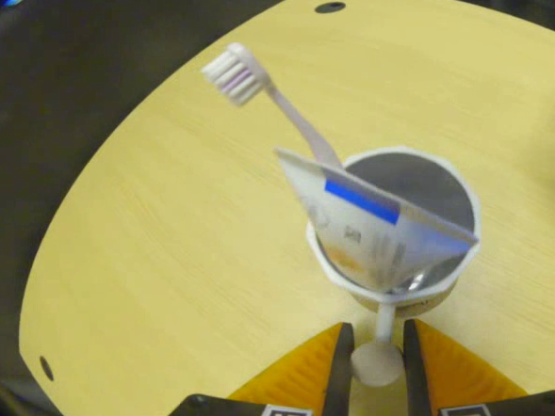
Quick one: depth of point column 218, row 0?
The camera is 43.6 centimeters from point column 218, row 0.
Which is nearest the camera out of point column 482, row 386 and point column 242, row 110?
Point column 482, row 386 is in front.
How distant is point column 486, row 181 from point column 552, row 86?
Around 21.1 centimeters, point to point.
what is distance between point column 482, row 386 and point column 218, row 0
My estimate is 66.4 centimeters.
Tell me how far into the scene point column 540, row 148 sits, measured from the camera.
About 20.1 centimeters from the camera.
